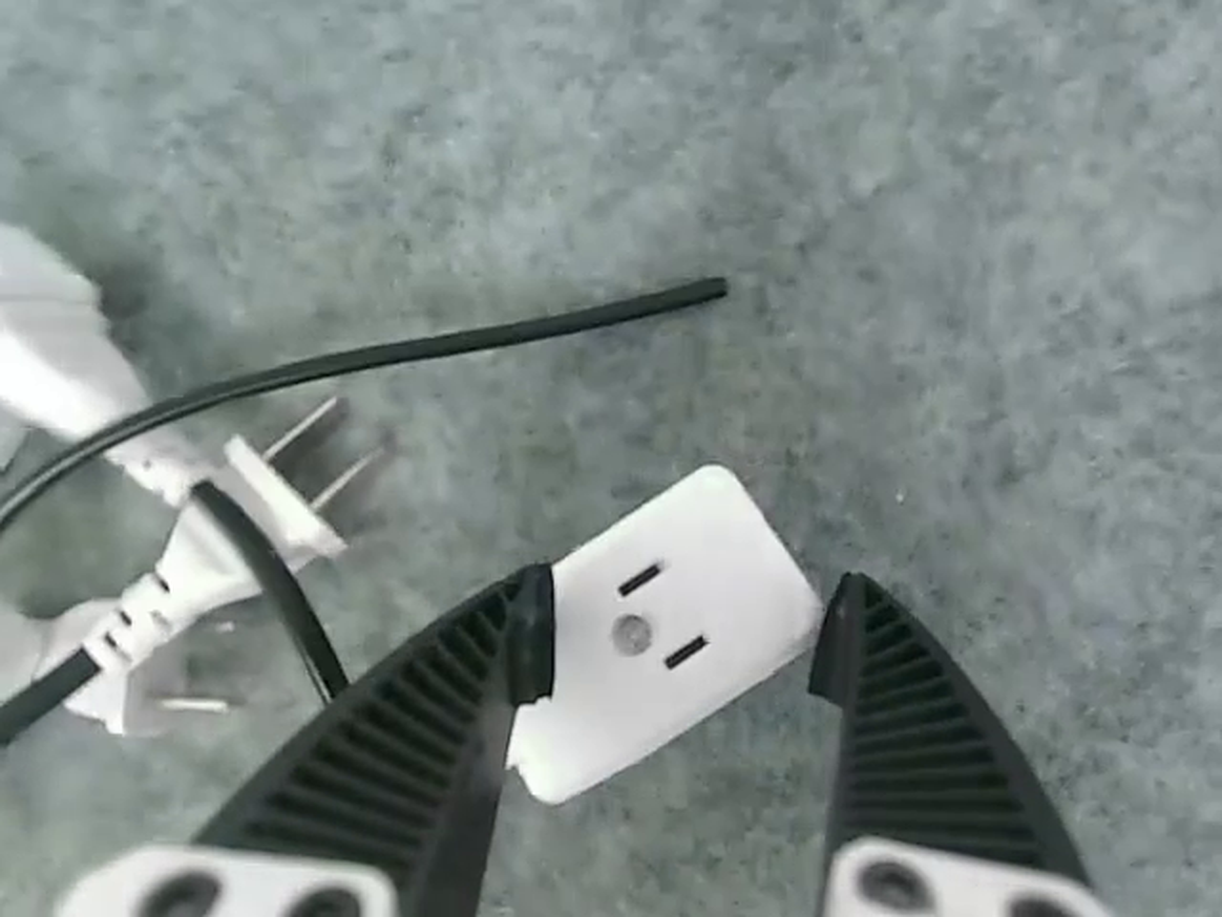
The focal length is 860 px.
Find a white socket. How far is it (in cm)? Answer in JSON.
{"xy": [659, 650], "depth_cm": 12.2}
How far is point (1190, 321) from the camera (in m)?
0.14
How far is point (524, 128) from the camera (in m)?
0.15
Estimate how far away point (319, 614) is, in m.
0.15
